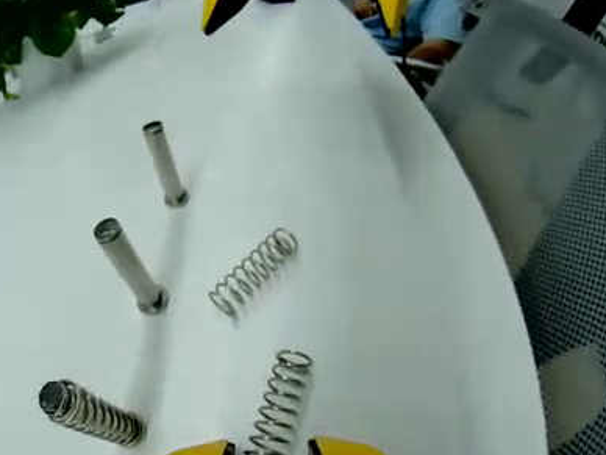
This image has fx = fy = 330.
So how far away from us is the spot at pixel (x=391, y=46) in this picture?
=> Approx. 38.7 inches.
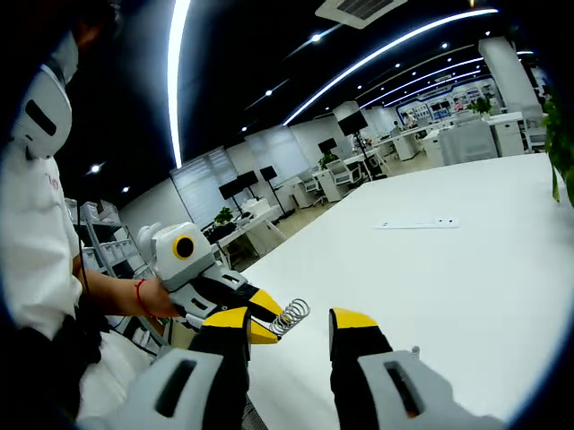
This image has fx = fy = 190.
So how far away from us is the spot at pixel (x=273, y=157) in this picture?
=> Approx. 207.6 inches.
